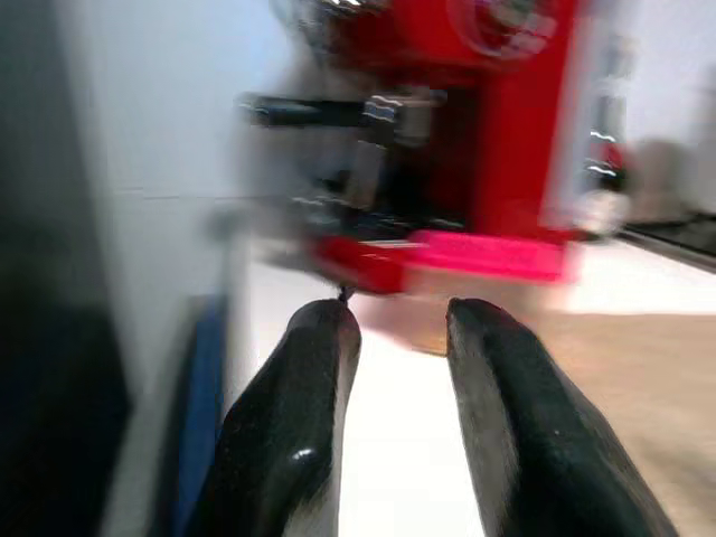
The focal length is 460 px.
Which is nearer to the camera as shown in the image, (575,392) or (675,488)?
(575,392)

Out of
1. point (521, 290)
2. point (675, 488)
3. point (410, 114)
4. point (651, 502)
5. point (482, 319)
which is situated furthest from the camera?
point (410, 114)

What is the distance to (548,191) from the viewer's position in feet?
1.33

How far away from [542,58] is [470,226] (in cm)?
15.1

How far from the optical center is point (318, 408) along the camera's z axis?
0.202ft

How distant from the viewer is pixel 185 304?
59.9 cm

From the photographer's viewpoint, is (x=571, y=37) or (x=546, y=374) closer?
(x=546, y=374)

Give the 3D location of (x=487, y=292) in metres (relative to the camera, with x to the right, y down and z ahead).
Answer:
(0.077, 0.014, 0.280)

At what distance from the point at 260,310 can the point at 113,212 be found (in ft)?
0.96

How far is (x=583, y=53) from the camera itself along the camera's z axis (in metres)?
0.37

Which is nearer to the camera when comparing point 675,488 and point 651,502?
point 651,502

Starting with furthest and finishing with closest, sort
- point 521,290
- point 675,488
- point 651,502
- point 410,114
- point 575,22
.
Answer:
1. point 410,114
2. point 575,22
3. point 521,290
4. point 675,488
5. point 651,502

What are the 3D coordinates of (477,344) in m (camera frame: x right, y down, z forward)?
(0.020, 0.013, 0.079)

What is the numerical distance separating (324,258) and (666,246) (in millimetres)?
424

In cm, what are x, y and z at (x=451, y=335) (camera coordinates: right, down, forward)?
(2.0, 1.4, 10.0)

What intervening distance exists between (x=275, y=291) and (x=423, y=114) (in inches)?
8.39

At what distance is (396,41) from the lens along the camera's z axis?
0.35 meters

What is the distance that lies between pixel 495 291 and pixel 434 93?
0.21 m

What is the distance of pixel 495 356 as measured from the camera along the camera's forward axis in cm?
7.1

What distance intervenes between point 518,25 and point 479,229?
0.17 metres

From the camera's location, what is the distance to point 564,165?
0.40 meters

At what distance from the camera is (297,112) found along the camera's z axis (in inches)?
16.30

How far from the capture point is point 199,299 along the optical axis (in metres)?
0.59
